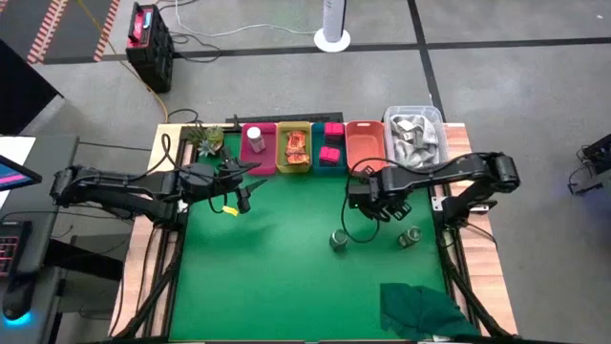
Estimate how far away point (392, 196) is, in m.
0.711
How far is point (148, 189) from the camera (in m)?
0.723
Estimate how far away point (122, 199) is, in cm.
82.9
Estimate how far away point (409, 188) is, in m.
0.706
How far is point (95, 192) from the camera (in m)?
0.781
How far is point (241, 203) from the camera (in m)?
0.783
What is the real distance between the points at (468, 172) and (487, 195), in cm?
16.8
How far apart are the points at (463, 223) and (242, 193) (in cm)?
66.0
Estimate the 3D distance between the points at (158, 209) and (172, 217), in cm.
4.8
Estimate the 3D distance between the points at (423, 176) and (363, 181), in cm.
22.3
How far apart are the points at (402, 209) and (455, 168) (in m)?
0.241
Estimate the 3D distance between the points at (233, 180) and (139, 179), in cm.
22.6
